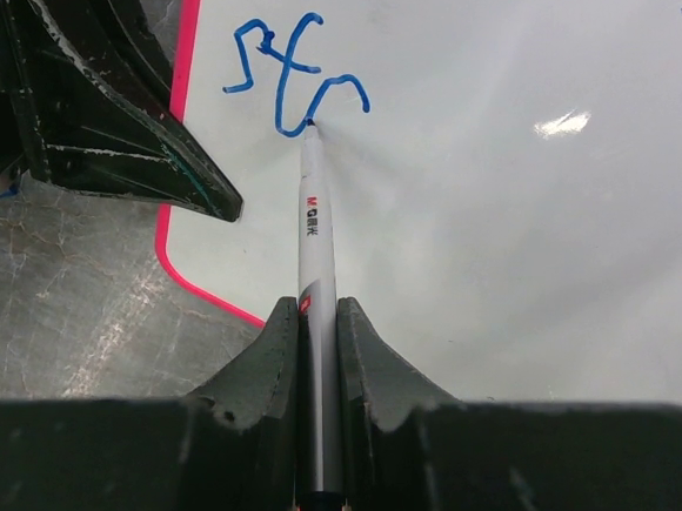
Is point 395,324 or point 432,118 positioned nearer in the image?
point 432,118

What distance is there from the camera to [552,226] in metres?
0.182

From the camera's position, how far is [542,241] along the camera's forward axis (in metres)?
0.188

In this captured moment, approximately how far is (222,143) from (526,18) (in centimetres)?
12.0

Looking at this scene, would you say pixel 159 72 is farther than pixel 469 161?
Yes

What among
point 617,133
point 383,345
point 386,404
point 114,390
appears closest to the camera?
point 386,404

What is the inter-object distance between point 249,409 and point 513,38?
0.131 meters

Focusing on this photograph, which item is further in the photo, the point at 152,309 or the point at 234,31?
the point at 152,309

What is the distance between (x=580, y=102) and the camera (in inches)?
6.04

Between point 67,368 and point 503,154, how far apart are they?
0.261 metres

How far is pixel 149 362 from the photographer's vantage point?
0.956 feet

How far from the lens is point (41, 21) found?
0.515 feet

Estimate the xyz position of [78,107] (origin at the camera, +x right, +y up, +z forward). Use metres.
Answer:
(-0.103, 0.058, 0.195)

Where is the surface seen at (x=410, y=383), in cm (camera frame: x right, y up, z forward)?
(1.1, -2.1, 8.4)

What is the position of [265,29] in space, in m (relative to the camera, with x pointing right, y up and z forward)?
(-0.026, 0.076, 0.169)

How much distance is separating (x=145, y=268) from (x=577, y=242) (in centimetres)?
22.8

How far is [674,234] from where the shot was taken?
0.170 meters

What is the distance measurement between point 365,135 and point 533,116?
0.186ft

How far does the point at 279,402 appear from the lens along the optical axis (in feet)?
0.255

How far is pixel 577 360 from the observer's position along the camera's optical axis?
0.219m

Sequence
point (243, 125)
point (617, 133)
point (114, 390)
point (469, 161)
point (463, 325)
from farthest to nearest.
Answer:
point (114, 390), point (463, 325), point (243, 125), point (469, 161), point (617, 133)

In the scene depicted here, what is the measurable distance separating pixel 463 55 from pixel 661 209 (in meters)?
0.082

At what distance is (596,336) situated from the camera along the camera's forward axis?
0.683ft
